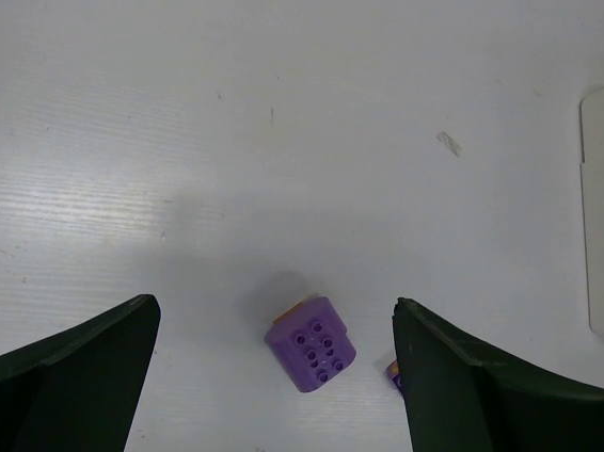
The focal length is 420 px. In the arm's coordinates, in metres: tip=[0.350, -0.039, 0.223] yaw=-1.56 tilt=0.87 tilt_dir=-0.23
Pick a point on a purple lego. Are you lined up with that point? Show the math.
Purple lego: pixel (308, 340)
Going straight down, the gripper lands at: (211, 268)
Error right in the picture ≈ 0.070 m
Error up in the picture ≈ -0.055 m
Picture right, in the arm's axes = (cos(yaw), sin(yaw)) = (cos(-1.56), sin(-1.56)) = (0.011, -1.000)
Picture up, in the arm's axes = (-sin(yaw), cos(yaw)) = (1.000, 0.011)
Move = error right × picture right + error up × picture up = 0.070 × (0.011, -1.000) + (-0.055) × (1.000, 0.011) = (-0.054, -0.071) m
Goal = tip + move = (0.350, -0.039) + (-0.054, -0.071) = (0.296, -0.110) m
Length of the move = √((-0.054)² + (-0.071)²) = 0.089 m
Lined up (within 0.02 m)? 0.089 ≥ 0.02, so no
